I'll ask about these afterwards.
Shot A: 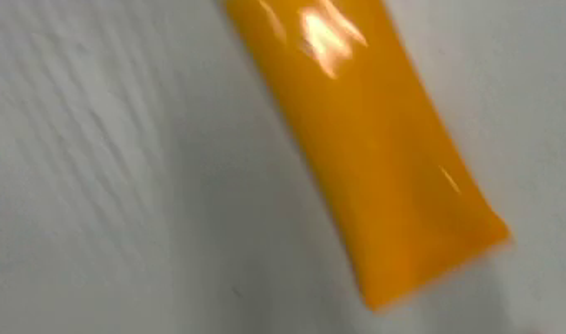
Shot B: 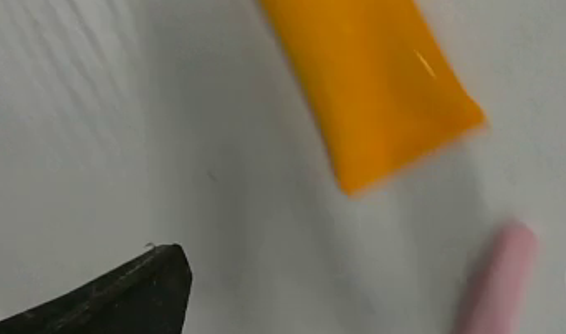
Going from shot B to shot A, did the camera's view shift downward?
no
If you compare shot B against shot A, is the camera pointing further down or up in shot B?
down
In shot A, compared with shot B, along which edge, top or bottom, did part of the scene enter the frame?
top
